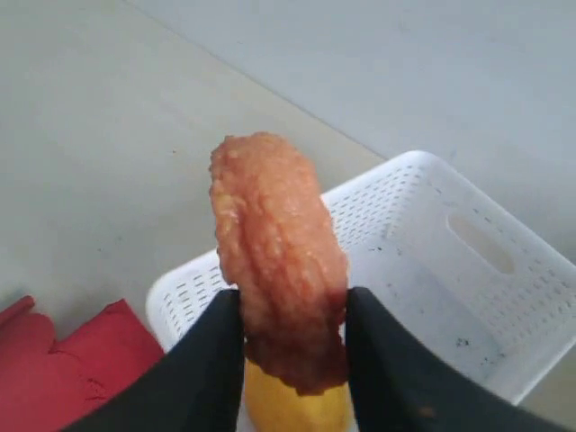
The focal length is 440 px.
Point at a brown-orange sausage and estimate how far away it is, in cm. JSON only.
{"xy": [280, 244], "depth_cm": 10.5}
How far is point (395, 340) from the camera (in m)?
0.08
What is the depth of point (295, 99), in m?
0.47
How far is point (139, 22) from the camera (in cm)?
54.6
